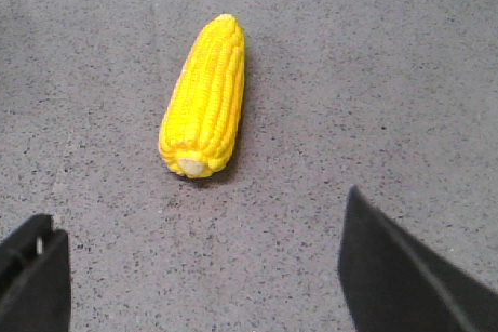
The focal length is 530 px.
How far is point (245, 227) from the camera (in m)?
0.335
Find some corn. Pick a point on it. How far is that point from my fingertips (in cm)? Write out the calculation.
Where the fingertips would meet: pixel (204, 248), depth ≈ 11.7 cm
Corn: pixel (198, 133), depth ≈ 34.0 cm
Ahead = object depth − fingertip depth = 34.0 − 11.7 = 22.3 cm
Right of the fingertips ≈ 0.2 cm
Down from the fingertips ≈ -1.2 cm
Straight-line distance = √(ahead² + right² + down²) = √(22.3² + 0.2² + (-1.2)²) = 22.3 cm
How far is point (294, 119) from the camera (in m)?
0.409
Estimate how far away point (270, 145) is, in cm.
38.9
